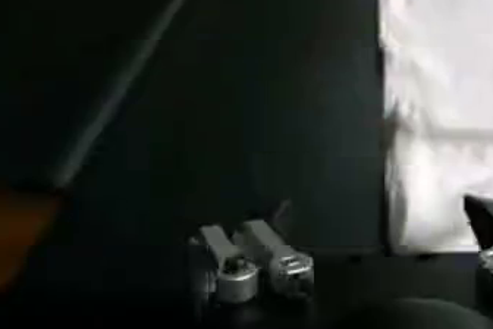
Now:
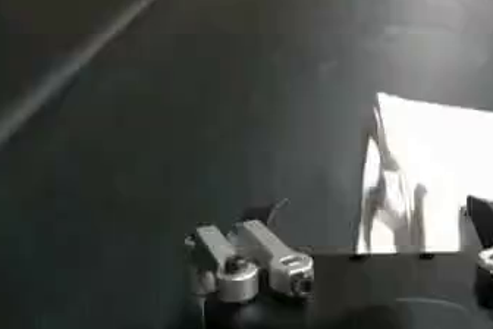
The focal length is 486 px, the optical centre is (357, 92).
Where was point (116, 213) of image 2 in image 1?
[221, 108]
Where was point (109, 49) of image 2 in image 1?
[190, 2]
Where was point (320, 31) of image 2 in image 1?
out of view
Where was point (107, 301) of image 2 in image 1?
[227, 153]
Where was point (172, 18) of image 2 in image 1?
out of view
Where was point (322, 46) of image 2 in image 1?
out of view
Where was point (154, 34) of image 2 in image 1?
out of view
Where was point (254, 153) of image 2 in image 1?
[302, 67]
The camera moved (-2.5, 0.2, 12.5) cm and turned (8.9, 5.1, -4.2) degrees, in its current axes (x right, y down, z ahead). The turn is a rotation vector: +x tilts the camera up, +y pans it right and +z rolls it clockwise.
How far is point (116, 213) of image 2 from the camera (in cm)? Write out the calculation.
In image 1: (221, 108)
Lens distortion: small
Without the rotation = (221, 108) rotated by (-8.9, -5.1, 4.2) degrees = (167, 174)
Disparity in x = 167 - 116 = 51 px
Pixels from centre = 167 - 357 = -190 px
Depth = (focal length * move right - pixels from centre * move ahead) / disparity = (486 * (-2.5) - (-190) * 12.5) / 51 = (-1215 - (-2375)) / 51 = 1160 / 51 = 22.7 cm
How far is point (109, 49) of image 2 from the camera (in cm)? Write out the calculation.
In image 1: (190, 2)
Lens distortion: small
Without the rotation = (190, 2) rotated by (-8.9, -5.1, 4.2) degrees = (148, 63)
Disparity in x = 148 - 109 = 39 px
Pixels from centre = 148 - 357 = -209 px
Depth = (focal length * move right - pixels from centre * move ahead) / disparity = (486 * (-2.5) - (-209) * 12.5) / 39 = (-1215 - (-2612.5)) / 39 = 1397.5 / 39 = 35.8 cm
